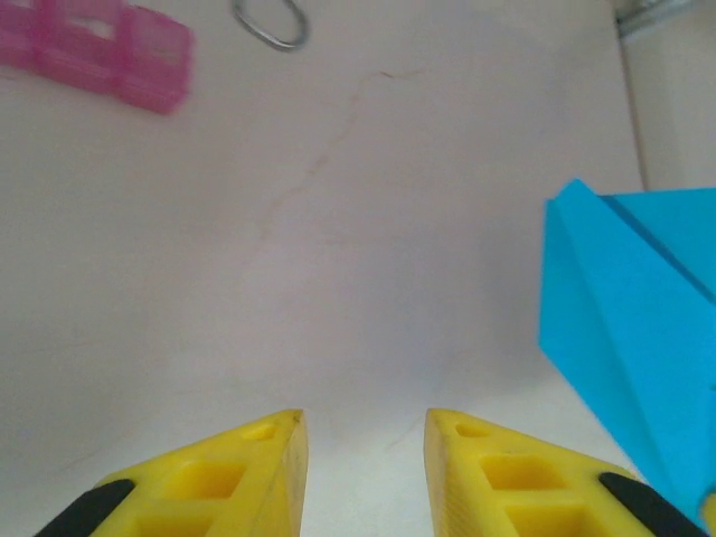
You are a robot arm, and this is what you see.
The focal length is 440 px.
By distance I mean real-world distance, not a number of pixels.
The spot at pixel x=412, y=120 to the spot at pixel x=182, y=441, how far? Round it.

around 26 cm

Tell me which of the spot at pixel x=182, y=441 and the spot at pixel x=366, y=216 is more distant from the lens.

the spot at pixel x=366, y=216

Is the spot at pixel x=234, y=367 further away from the camera than the spot at pixel x=31, y=414? Reply YES or NO.

YES

Which one is farther, camera-wise: the spot at pixel x=412, y=120 or the spot at pixel x=520, y=300?

the spot at pixel x=520, y=300

